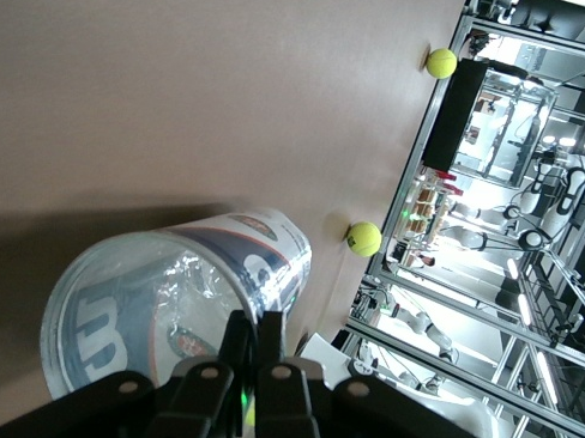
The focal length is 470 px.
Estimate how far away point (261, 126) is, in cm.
34.1
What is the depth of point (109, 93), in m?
0.187
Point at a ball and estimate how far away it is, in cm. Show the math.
Location: (362, 237)
Opposite edges: (358, 253), (369, 223)
Size in pixels = √((369 - 358)² + (253 - 223)²) = 32 px
True size ≈ 6.3 cm
Depth = focal length × true size / size in pixels = 470 × 6.3 / 32 = 92.5 cm
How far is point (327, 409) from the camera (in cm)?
11.2
